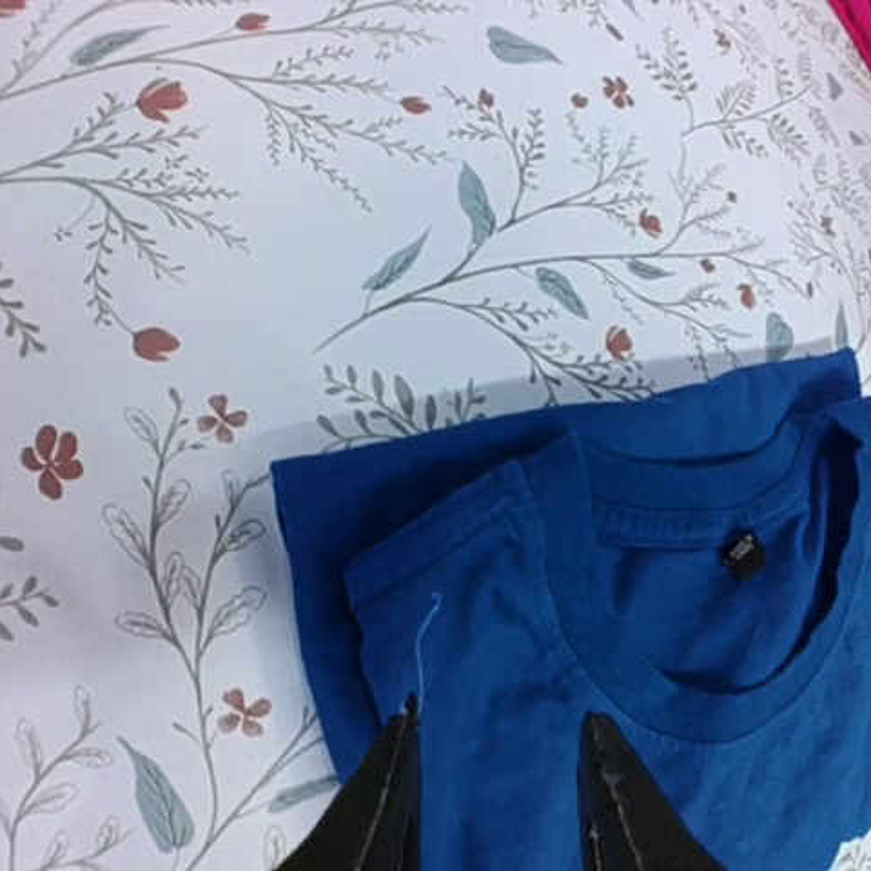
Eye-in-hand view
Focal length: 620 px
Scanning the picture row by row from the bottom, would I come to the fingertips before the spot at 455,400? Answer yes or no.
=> yes
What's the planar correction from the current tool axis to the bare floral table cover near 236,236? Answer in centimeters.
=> left 7.1 centimeters / up 6.8 centimeters
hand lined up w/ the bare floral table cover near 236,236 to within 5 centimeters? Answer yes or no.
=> no
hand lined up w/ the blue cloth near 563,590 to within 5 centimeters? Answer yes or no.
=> yes
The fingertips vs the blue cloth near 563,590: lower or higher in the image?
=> lower
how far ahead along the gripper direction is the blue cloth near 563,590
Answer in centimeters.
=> around 5.8 centimeters
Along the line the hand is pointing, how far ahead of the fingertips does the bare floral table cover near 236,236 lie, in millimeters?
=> around 96 millimeters
